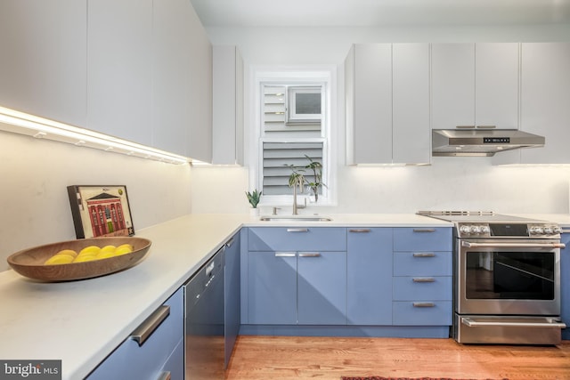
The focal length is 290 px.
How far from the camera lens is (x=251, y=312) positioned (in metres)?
2.29

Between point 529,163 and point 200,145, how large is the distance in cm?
284

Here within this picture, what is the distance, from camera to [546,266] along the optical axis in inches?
87.1

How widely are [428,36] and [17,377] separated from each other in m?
3.62

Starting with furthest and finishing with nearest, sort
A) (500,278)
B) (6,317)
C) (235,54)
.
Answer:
(235,54), (500,278), (6,317)

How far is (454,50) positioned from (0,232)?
3.23m

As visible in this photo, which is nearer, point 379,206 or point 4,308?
point 4,308

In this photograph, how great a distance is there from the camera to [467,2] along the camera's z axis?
2543 millimetres

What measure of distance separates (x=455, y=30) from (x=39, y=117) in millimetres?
3512

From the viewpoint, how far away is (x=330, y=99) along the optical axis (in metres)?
2.94

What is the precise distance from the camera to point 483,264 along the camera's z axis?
221 cm

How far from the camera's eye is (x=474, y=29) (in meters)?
2.94

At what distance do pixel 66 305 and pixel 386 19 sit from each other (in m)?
3.21

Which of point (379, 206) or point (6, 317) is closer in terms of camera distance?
point (6, 317)

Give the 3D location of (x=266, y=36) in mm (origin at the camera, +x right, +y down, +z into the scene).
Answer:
(-183, -1548, 2916)

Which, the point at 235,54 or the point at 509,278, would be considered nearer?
the point at 509,278

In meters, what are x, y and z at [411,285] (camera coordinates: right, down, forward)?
(1.00, 0.75, 2.29)

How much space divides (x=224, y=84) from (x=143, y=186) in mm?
1178

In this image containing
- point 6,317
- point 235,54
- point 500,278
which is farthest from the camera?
point 235,54

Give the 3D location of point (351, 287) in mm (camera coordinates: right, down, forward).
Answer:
(524, 773, 2291)

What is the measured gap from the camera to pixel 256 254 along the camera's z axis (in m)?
2.30

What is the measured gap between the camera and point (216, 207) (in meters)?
2.95

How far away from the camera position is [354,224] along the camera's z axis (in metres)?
2.29
